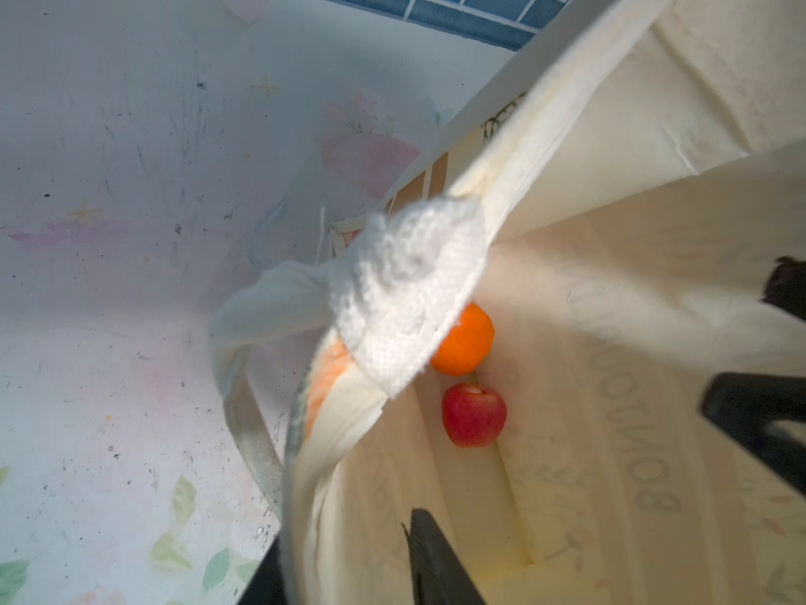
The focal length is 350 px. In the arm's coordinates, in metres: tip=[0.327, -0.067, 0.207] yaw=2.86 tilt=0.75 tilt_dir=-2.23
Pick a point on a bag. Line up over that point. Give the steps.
Bag: at (612, 505)
Going straight down, the gripper lands at: (277, 444)
Gap right in the picture ≈ 0.225 m
Gap up in the picture ≈ -0.037 m
Picture right, in the arm's axes = (cos(yaw), sin(yaw)) = (cos(2.86), sin(2.86)) = (-0.961, 0.278)
Picture up, in the arm's axes = (-sin(yaw), cos(yaw)) = (-0.278, -0.961)
Move = gap right × picture right + gap up × picture up = 0.225 × (-0.961, 0.278) + (-0.037) × (-0.278, -0.961) = (-0.206, 0.098) m
Goal = tip + move = (0.327, -0.067) + (-0.206, 0.098) = (0.121, 0.031) m
Length of the move = √((-0.206)² + 0.098²) = 0.228 m
Lined up before moving (within 0.02 m)? 0.228 ≥ 0.02, so no
